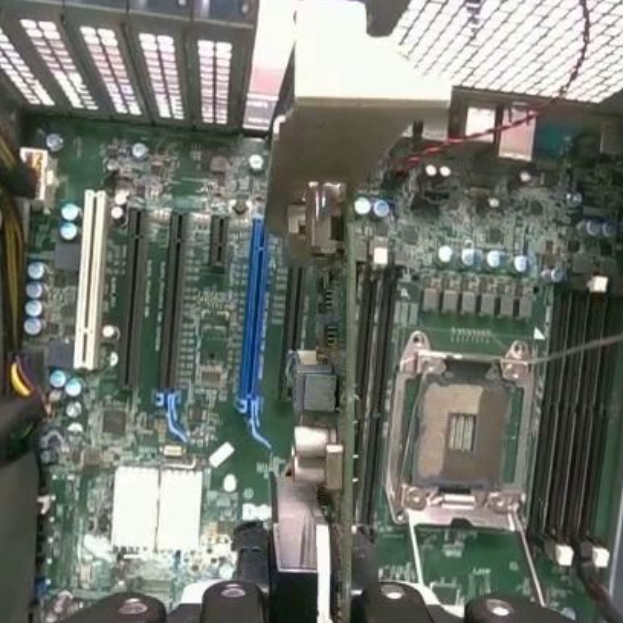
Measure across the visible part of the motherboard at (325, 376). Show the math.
Physical size ≈ 30.7 cm
Endpoints: (44, 373), (620, 380)
Size in the image = √((620 − 44)² + (380 − 373)²) = 576 px
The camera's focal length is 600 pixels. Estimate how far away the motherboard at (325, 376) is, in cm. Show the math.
Depth = focal length × physical size ÷ size in the image = 600 × 30.7 ÷ 576 = 32.0 cm
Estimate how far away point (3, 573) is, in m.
0.248
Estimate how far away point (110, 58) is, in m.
0.228
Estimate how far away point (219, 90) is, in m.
0.251
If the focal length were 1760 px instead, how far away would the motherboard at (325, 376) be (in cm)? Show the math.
Depth = focal length × physical size ÷ size in the image = 1760 × 30.7 ÷ 576 = 93.8 cm
